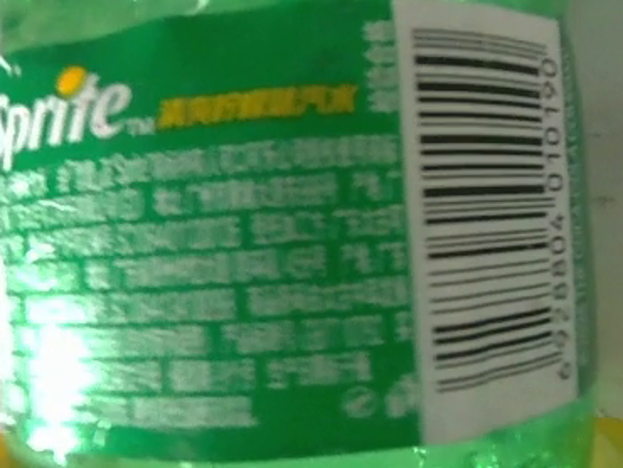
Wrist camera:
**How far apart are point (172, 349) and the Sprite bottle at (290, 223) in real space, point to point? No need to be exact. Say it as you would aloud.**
fourteen millimetres

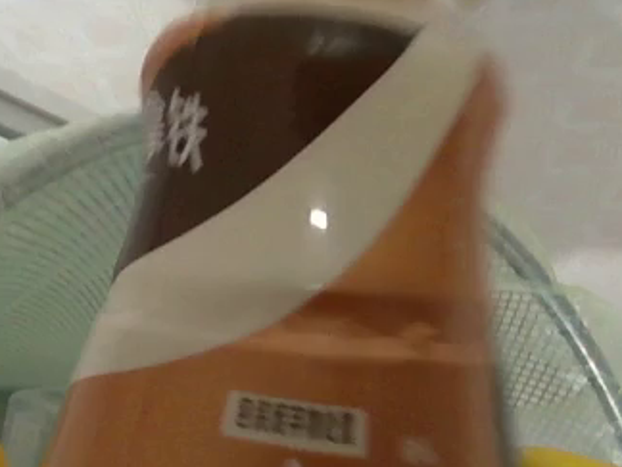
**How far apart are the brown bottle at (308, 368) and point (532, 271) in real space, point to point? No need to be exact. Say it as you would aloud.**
one hundred ninety-four millimetres

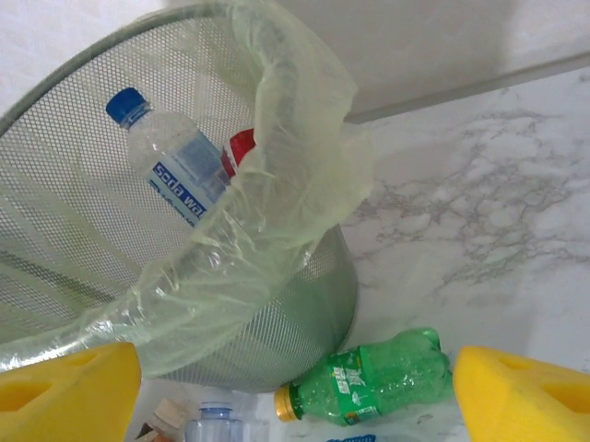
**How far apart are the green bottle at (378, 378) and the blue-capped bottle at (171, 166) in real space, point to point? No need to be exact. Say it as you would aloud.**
two hundred forty-eight millimetres

